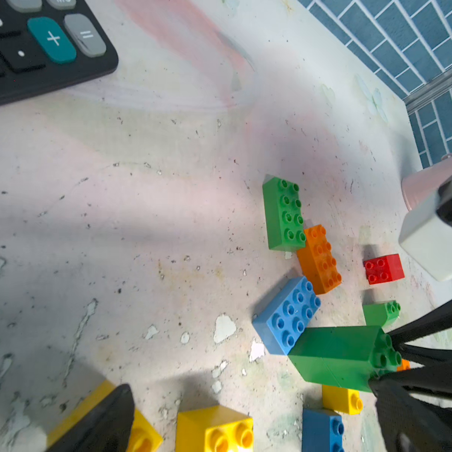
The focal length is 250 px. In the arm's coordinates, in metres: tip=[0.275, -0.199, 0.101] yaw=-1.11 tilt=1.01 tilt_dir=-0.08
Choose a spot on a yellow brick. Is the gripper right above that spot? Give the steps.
Yellow brick: pixel (215, 428)
Spot straight below the gripper: (166, 367)
Error right in the picture ≈ 0.015 m
Error up in the picture ≈ -0.025 m
Picture right, in the arm's axes = (cos(yaw), sin(yaw)) = (cos(-1.11), sin(-1.11)) = (0.445, -0.896)
Picture up, in the arm's axes = (-sin(yaw), cos(yaw)) = (0.896, 0.445)
Move = error right × picture right + error up × picture up = 0.015 × (0.445, -0.896) + (-0.025) × (0.896, 0.445) = (-0.016, -0.025) m
New position = tip + move = (0.275, -0.199) + (-0.016, -0.025) = (0.259, -0.224) m
Distance to move = √((-0.016)² + (-0.025)²) = 0.030 m
Lined up (within 0.02 m)? 0.030 ≥ 0.02, so no
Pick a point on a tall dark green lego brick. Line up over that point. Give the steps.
Tall dark green lego brick: pixel (337, 356)
Spot straight below the gripper: (166, 367)
Error right in the picture ≈ 0.106 m
Error up in the picture ≈ 0.004 m
Picture right, in the arm's axes = (cos(yaw), sin(yaw)) = (cos(-1.11), sin(-1.11)) = (0.445, -0.896)
Picture up, in the arm's axes = (-sin(yaw), cos(yaw)) = (0.896, 0.445)
Move = error right × picture right + error up × picture up = 0.106 × (0.445, -0.896) + 0.004 × (0.896, 0.445) = (0.051, -0.093) m
New position = tip + move = (0.275, -0.199) + (0.051, -0.093) = (0.326, -0.292) m
Distance to move = √(0.051² + (-0.093)²) = 0.106 m
Already lined up (within 0.02 m)? 0.106 ≥ 0.02, so no
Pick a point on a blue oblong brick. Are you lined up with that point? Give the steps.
Blue oblong brick: pixel (288, 315)
Spot straight below the gripper: (166, 367)
Error right in the picture ≈ 0.088 m
Error up in the picture ≈ 0.032 m
Picture right, in the arm's axes = (cos(yaw), sin(yaw)) = (cos(-1.11), sin(-1.11)) = (0.445, -0.896)
Picture up, in the arm's axes = (-sin(yaw), cos(yaw)) = (0.896, 0.445)
Move = error right × picture right + error up × picture up = 0.088 × (0.445, -0.896) + 0.032 × (0.896, 0.445) = (0.068, -0.065) m
New position = tip + move = (0.275, -0.199) + (0.068, -0.065) = (0.343, -0.264) m
Distance to move = √(0.068² + (-0.065)²) = 0.094 m
Lined up (within 0.02 m)? 0.094 ≥ 0.02, so no
